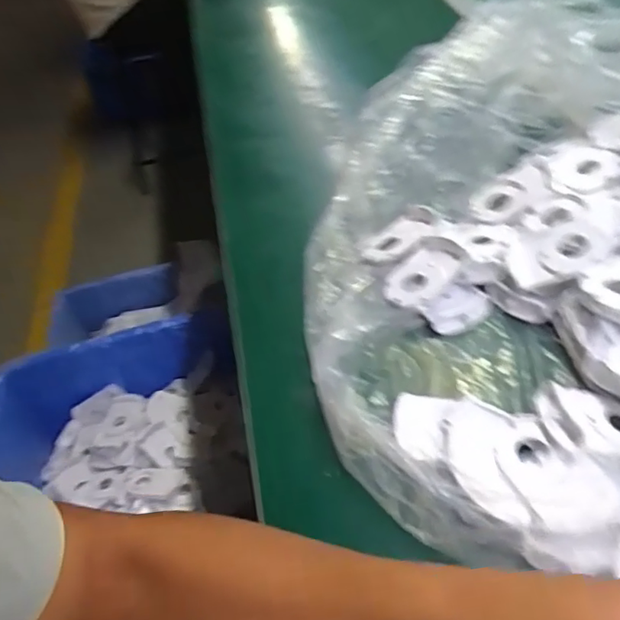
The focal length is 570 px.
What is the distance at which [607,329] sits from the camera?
0.444m

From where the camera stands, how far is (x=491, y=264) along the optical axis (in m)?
0.511

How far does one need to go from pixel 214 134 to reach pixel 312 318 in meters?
0.402

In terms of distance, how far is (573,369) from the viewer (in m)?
0.466

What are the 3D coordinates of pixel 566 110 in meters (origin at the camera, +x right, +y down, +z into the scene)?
(0.288, -0.224, 0.637)

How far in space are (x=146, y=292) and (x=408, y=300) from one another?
1151mm

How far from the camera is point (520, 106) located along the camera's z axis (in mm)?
637

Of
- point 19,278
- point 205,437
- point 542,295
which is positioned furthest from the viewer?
point 19,278

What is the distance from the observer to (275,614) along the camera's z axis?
30.9cm

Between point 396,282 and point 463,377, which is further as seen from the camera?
point 396,282

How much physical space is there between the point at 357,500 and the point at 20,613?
27.7 centimetres

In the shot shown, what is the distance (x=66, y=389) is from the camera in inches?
38.98

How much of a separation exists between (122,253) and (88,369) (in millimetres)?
1477

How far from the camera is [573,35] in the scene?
1.965 feet

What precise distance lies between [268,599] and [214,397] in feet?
2.195

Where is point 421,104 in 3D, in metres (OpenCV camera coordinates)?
(0.120, -0.221, 0.611)

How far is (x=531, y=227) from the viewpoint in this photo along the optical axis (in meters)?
0.530

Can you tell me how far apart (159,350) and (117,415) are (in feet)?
0.427

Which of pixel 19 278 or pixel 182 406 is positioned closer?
pixel 182 406

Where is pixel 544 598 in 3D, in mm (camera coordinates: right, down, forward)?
(105, 129, 254)

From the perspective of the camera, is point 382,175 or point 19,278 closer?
point 382,175

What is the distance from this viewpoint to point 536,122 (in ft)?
2.099

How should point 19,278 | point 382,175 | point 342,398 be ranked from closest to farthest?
point 342,398
point 382,175
point 19,278
